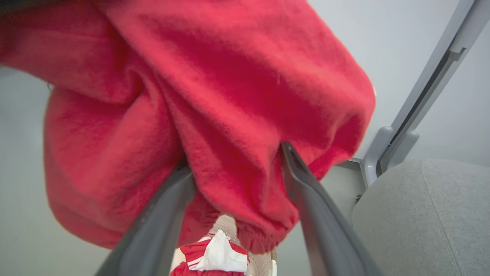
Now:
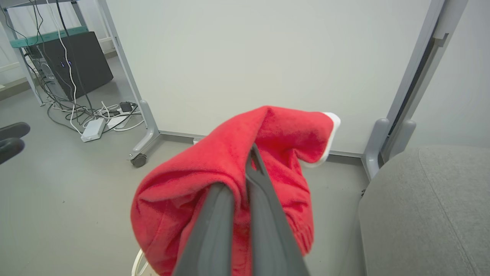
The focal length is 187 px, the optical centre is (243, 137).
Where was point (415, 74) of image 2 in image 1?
[426, 85]
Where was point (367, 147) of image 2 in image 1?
[367, 153]
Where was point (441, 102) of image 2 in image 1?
[447, 116]
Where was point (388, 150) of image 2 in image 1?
[387, 159]
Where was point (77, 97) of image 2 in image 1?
hidden
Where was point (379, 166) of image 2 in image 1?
[378, 174]
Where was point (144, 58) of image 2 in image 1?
hidden
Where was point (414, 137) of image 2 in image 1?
[415, 148]
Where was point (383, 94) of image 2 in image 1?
[391, 102]
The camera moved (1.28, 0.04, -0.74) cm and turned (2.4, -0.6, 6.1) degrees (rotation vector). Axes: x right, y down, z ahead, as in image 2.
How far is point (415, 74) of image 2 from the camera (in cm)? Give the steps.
In image 1: (426, 85)
Lens distortion: too large to triangulate
Estimated depth: about 50.8 cm
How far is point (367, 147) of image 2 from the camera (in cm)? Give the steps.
In image 1: (367, 153)
Lens distortion: small
Without the rotation = (367, 153) rotated by (-2.4, 0.6, -6.1) degrees = (372, 148)
Parallax in x = 372 - 367 = 5 px, too small to triangulate
Estimated depth: about 68.2 cm
